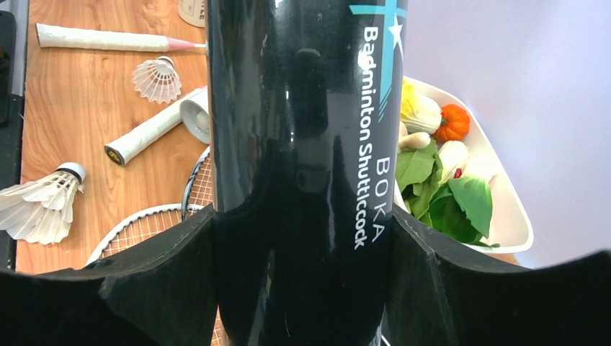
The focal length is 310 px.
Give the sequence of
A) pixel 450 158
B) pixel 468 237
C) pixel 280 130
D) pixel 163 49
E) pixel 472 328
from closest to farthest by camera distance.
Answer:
1. pixel 472 328
2. pixel 280 130
3. pixel 468 237
4. pixel 163 49
5. pixel 450 158

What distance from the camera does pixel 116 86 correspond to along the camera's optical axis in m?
0.435

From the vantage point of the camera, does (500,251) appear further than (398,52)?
Yes

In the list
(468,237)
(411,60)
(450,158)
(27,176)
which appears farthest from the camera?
(411,60)

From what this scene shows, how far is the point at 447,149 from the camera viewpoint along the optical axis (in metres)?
0.597

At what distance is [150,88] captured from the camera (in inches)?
17.67

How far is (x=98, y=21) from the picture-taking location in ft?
1.601

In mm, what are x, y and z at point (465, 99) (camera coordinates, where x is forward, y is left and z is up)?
(656, -347, 153)

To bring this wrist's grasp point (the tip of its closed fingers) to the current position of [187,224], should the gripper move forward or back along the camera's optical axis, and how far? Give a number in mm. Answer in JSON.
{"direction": "back", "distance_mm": 38}

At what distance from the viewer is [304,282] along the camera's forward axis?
3.74 inches

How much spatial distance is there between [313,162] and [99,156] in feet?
1.240

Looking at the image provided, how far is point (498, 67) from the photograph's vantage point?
0.595 metres

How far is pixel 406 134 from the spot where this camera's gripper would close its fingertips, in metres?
0.471

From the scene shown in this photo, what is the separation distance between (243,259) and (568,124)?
2.058 ft

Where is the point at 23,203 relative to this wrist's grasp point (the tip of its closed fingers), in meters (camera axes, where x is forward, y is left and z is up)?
(0.130, 0.249, -0.012)

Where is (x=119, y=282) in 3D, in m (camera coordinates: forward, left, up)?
(0.063, 0.038, -0.023)

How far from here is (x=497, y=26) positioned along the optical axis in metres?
0.589

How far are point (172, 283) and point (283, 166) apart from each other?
0.150 ft

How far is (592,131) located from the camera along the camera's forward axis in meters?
0.485

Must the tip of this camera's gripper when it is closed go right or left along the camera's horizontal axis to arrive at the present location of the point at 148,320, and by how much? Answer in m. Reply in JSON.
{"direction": "left", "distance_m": 0.032}

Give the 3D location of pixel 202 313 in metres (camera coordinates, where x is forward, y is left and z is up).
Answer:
(0.112, 0.036, -0.052)

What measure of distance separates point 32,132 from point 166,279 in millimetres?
394

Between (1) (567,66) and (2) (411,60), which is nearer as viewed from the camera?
(1) (567,66)

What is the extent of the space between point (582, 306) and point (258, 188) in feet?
0.235

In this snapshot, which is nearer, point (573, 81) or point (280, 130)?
point (280, 130)

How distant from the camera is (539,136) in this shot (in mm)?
546
